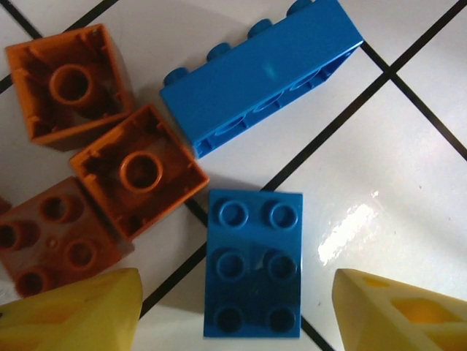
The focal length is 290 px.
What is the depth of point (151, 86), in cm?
11.5
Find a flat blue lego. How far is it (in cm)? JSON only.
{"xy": [254, 263], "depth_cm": 9.3}
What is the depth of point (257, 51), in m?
0.09
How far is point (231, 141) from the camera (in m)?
0.12
